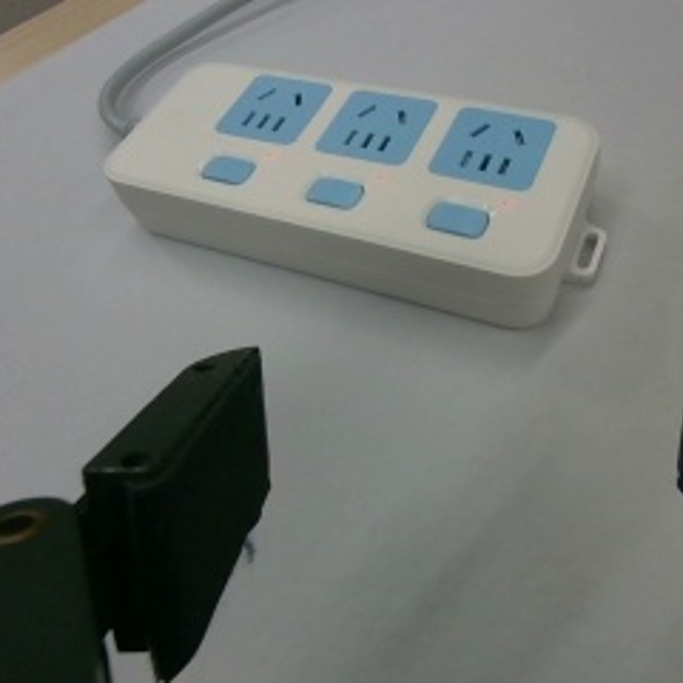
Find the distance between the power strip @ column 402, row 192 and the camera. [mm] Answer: Roughly 196mm
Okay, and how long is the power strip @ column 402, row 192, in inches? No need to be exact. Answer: Roughly 7in
